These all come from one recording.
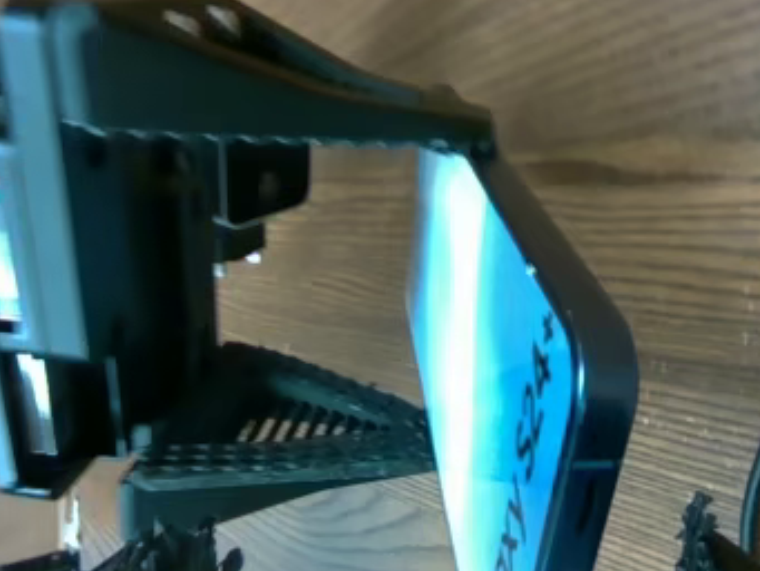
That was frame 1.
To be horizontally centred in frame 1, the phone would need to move left.
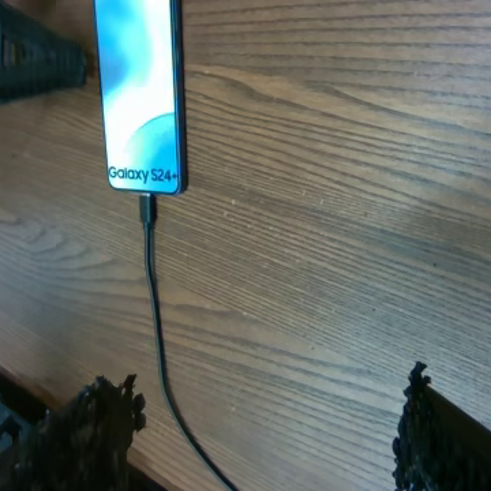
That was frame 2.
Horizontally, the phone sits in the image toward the left.
